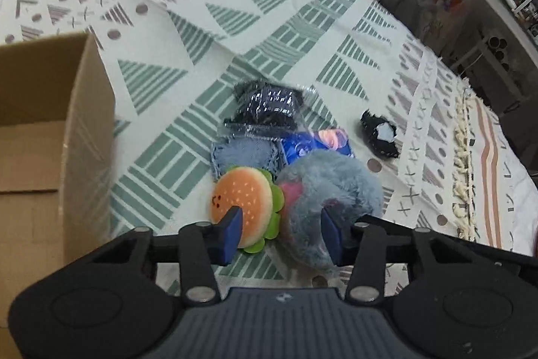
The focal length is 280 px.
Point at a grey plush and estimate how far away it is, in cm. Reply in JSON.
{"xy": [332, 177], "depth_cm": 17.2}
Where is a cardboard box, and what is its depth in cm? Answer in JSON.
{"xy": [49, 92], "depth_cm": 16.4}
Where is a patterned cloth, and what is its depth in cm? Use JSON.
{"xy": [191, 8], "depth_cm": 31.9}
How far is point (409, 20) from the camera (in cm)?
84.0
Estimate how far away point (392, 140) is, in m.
0.309
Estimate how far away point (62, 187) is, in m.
0.099
